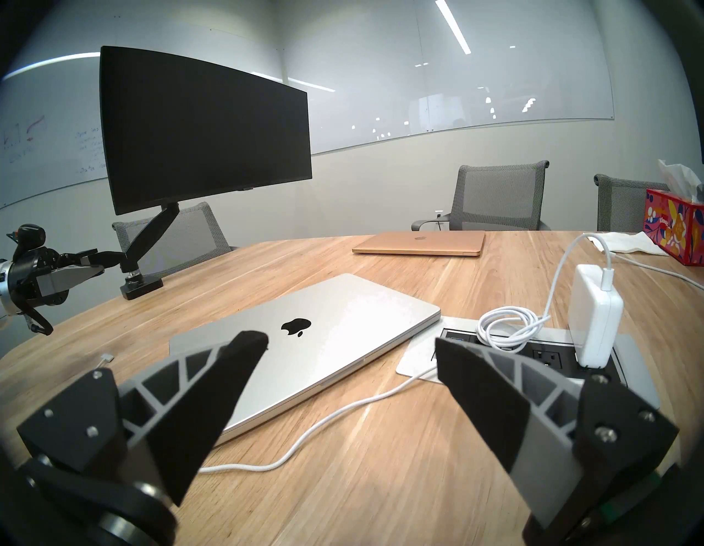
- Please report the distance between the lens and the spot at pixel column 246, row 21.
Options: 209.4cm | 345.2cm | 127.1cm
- 209.4cm
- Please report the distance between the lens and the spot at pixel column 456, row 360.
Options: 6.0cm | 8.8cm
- 8.8cm
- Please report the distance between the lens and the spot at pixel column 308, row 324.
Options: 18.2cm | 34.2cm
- 34.2cm
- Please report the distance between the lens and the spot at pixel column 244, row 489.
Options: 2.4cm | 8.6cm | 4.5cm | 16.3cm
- 16.3cm
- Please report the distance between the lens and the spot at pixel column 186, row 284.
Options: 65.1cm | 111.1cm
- 65.1cm
